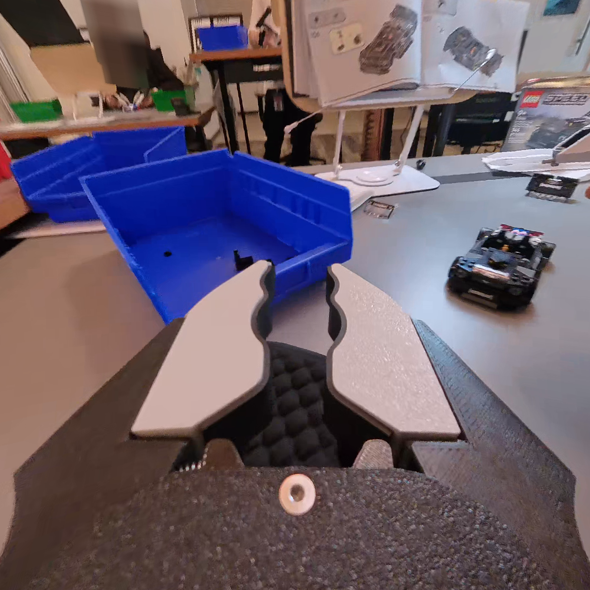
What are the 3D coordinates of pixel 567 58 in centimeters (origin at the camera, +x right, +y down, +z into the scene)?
(369.7, -321.2, 388.0)

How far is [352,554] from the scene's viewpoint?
4.3 cm

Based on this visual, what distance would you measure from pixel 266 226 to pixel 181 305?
187 millimetres

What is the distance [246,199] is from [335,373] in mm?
445

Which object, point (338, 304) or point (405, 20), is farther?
point (405, 20)

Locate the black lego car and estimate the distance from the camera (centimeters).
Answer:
[500,266], 29.7 centimeters

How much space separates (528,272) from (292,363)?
9.93 inches

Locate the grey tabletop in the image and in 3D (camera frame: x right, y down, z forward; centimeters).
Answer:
(525, 375), at (18.3, 6.4, 23.3)

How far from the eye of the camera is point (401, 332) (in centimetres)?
8.8

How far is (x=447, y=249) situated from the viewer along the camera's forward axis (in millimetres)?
388

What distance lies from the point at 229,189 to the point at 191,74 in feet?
13.659

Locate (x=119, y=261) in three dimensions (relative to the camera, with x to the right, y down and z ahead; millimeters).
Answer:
(-243, -47, 422)

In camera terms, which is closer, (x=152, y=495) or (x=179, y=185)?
(x=152, y=495)

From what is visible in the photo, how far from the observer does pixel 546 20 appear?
3640 millimetres

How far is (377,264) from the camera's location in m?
0.372

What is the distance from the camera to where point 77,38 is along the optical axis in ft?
4.902

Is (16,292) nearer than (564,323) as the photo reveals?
No

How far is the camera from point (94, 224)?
52.2cm

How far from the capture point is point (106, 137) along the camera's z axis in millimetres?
699
